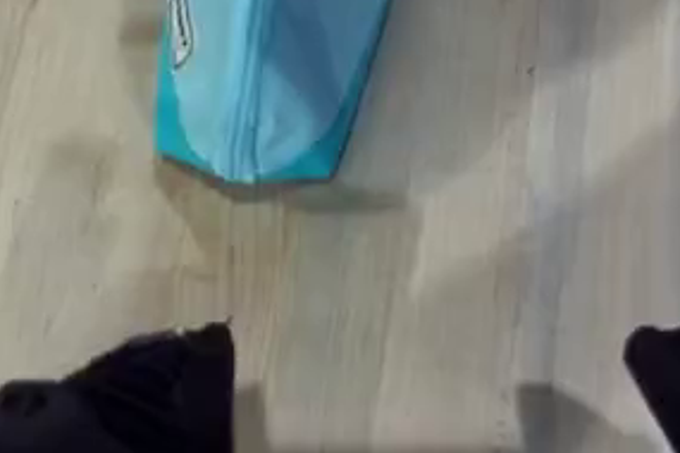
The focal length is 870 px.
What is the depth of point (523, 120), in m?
0.363
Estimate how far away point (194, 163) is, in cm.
35.4
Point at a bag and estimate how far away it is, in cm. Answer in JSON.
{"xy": [277, 1], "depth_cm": 28.7}
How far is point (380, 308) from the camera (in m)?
0.350
